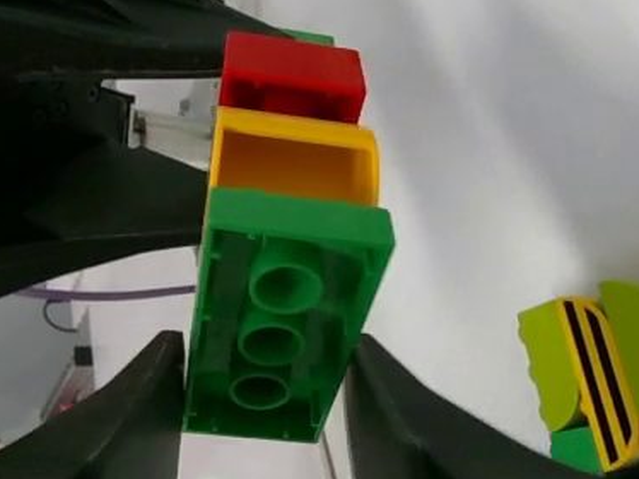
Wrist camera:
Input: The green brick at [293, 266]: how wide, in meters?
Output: Somewhere near 0.030 m.
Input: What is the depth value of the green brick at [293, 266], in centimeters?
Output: 11.3 cm from the camera.
